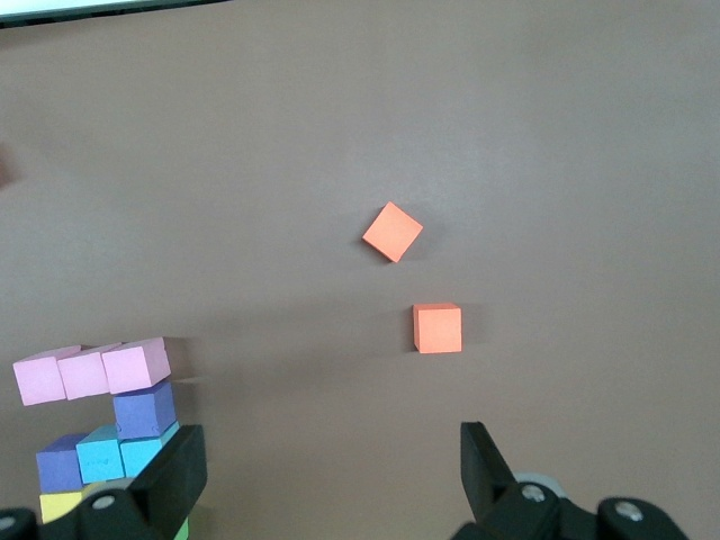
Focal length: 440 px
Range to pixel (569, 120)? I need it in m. 0.648 meters
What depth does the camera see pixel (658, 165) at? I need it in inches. 25.7 inches
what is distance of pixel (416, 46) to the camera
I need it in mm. 638 millimeters
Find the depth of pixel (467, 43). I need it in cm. 63.8 centimeters
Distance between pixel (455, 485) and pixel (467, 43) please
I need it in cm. 68.0 centimeters
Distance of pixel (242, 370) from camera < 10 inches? no
